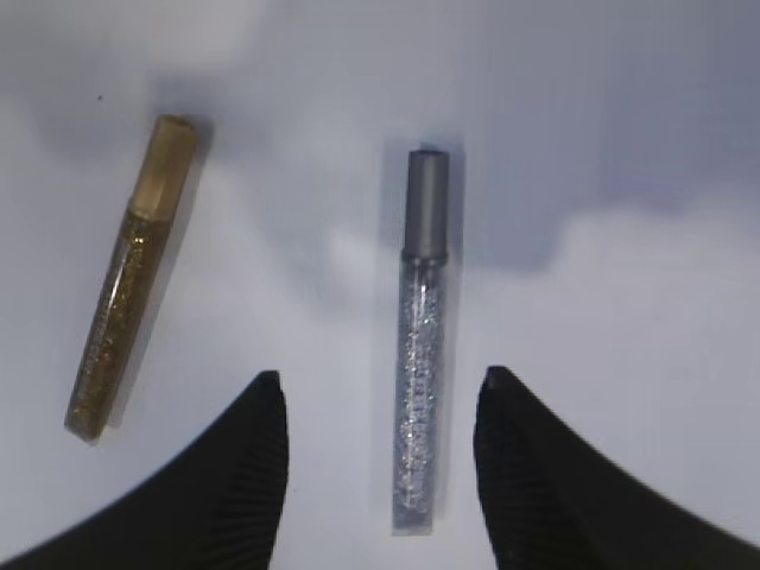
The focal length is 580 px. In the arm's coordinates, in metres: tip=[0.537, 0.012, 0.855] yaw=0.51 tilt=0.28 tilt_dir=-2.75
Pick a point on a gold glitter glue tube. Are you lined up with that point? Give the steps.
Gold glitter glue tube: at (124, 303)
Where the gripper would land: (422, 282)
Gap right in the picture: about -0.101 m
Gap up in the picture: about -0.019 m
Picture right, in the arm's axes = (cos(yaw), sin(yaw)) = (cos(0.51), sin(0.51)) = (0.873, 0.488)
Picture up, in the arm's axes = (-sin(yaw), cos(yaw)) = (-0.488, 0.873)
Move = gap right * picture right + gap up * picture up = -0.101 * (0.873, 0.488) + (-0.019) * (-0.488, 0.873) = (-0.079, -0.066) m
Goal = tip + move = (0.537, 0.012) + (-0.079, -0.066) = (0.458, -0.054) m
Length of the move = sqrt((-0.079)^2 + (-0.066)^2) = 0.103 m
Lined up (within 0.02 m)? 0.103 >= 0.02, so no
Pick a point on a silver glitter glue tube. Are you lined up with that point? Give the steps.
Silver glitter glue tube: at (419, 344)
Where the gripper would land: (422, 282)
Gap right in the picture: about 0.001 m
Gap up in the picture: about -0.019 m
Picture right, in the arm's axes = (cos(yaw), sin(yaw)) = (cos(0.51), sin(0.51)) = (0.873, 0.488)
Picture up, in the arm's axes = (-sin(yaw), cos(yaw)) = (-0.488, 0.873)
Move = gap right * picture right + gap up * picture up = 0.001 * (0.873, 0.488) + (-0.019) * (-0.488, 0.873) = (0.010, -0.016) m
Goal = tip + move = (0.537, 0.012) + (0.010, -0.016) = (0.547, -0.004) m
Length of the move = sqrt(0.010^2 + (-0.016)^2) = 0.019 m
Lined up (within 0.02 m)? 0.019 < 0.02, so yes
